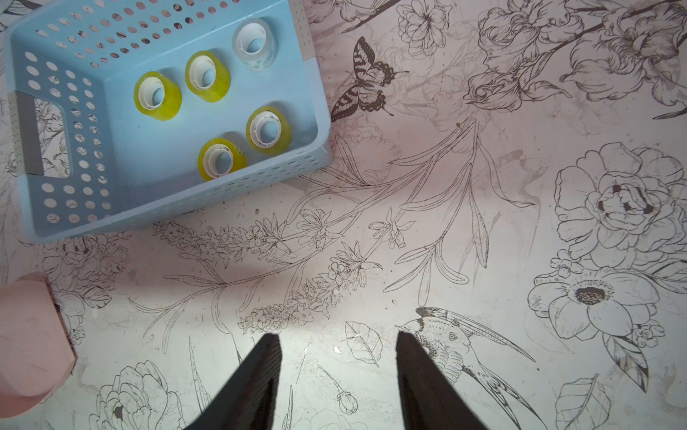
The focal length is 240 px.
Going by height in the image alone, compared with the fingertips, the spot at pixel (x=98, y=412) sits lower.
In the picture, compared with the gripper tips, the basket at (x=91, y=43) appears higher.
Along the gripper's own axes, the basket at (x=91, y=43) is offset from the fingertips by 28.0 centimeters to the left, 12.4 centimeters up and 25.5 centimeters forward.
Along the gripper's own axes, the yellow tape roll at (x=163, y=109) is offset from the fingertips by 20.9 centimeters to the left, 6.1 centimeters up and 24.0 centimeters forward.
